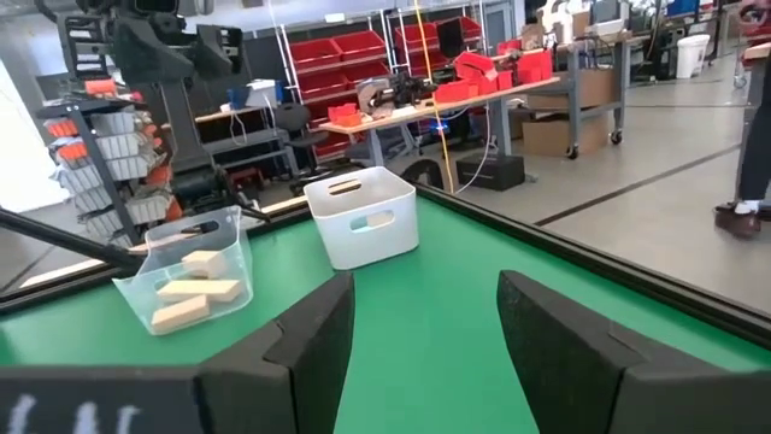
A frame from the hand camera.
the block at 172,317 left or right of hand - Left.
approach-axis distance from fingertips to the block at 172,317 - 27.1 centimetres.
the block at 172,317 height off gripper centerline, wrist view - 20.0 centimetres down.
